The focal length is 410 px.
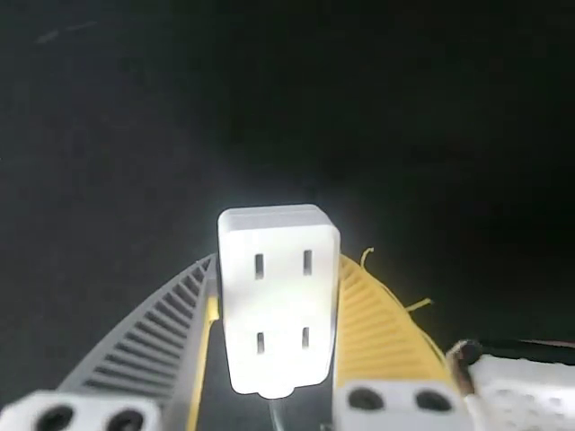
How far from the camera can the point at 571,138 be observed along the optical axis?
14.4 cm

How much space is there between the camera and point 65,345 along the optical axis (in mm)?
199

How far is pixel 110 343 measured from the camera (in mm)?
89

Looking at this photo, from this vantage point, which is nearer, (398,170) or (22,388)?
(398,170)

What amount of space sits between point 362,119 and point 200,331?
9.5 centimetres

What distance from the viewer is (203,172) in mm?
164

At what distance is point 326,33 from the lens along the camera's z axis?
14.3 centimetres

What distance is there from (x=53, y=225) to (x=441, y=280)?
166 mm

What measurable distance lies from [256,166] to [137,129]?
49 millimetres

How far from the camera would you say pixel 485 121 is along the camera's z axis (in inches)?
5.73

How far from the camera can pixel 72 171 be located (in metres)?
0.17

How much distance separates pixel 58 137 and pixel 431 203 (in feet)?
0.49

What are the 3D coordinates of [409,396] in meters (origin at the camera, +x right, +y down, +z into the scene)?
(0.024, 0.035, 0.076)

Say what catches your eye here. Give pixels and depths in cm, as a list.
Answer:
- white outlet socket (279, 302): 11.7 cm

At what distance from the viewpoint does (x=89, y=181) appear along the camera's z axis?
0.561 feet

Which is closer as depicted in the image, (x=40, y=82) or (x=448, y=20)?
(x=448, y=20)

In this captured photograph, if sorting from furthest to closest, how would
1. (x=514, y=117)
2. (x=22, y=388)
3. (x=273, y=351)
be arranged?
(x=22, y=388) > (x=514, y=117) > (x=273, y=351)

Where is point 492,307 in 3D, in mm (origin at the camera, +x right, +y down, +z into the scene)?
(87, 40, 166)
